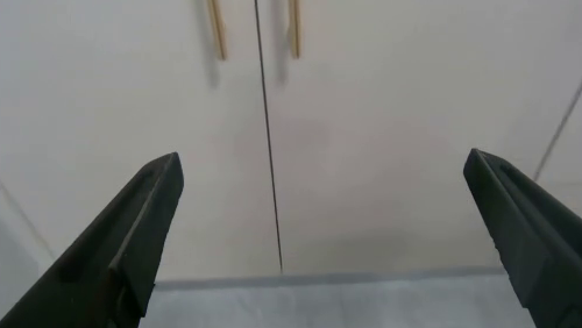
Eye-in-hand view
Prompt: depth from camera for the double doors at (x=394, y=142)
(in meters) Tell me briefly.
Response: 0.507 meters, roughly.

Prompt: Let me know the depth of the surface at (x=345, y=15). (in meters) Tell me briefly.
Response: Roughly 0.395 meters from the viewpoint.

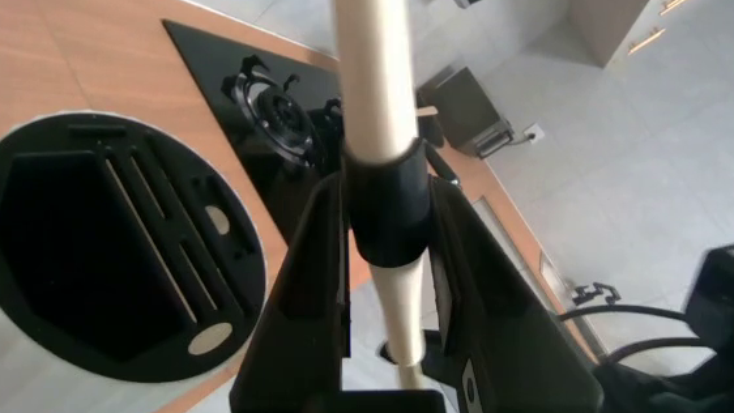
Prompt: depth from camera for the surface at (x=442, y=81)
(in meters) Tell me briefly.
Response: 1.879 meters, roughly.

Prompt: Let me know the depth of the surface at (x=715, y=177). (in meters) Tell me briefly.
Response: Roughly 1.938 meters from the viewpoint.

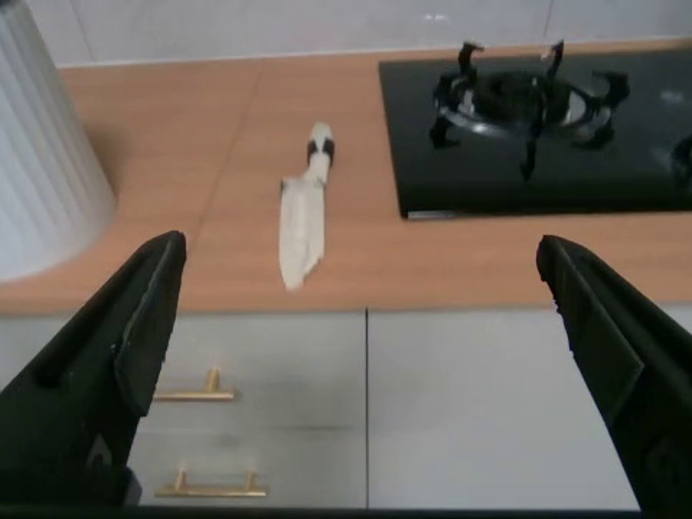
Prompt: depth from camera for the knife at (x=302, y=224)
(in meters) Tell me briefly.
Response: 0.395 meters, roughly.

Prompt: Let me know the depth of the surface at (x=274, y=440). (in meters) Tell me briefly.
Response: Roughly 0.603 meters from the viewpoint.

